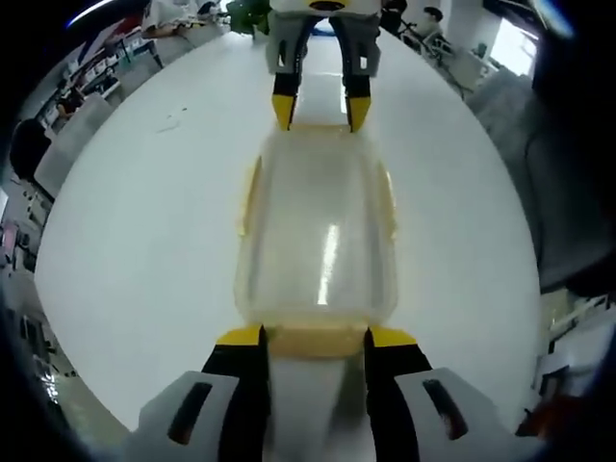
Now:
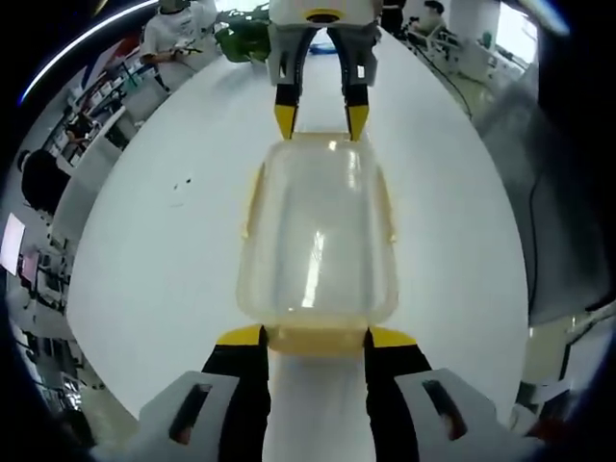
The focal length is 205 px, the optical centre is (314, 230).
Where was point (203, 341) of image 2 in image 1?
[169, 245]
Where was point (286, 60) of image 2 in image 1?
moved
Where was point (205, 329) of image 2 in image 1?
[174, 230]
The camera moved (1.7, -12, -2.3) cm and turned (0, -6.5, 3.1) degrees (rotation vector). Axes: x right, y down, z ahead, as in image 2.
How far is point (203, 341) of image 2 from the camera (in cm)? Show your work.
Match in image 1: (169, 245)
Lens distortion: too large to triangulate
Depth ~ 20.6 cm
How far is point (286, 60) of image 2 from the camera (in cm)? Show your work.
Match in image 1: it moved, so can't triangulate
Depth ~ 13.9 cm
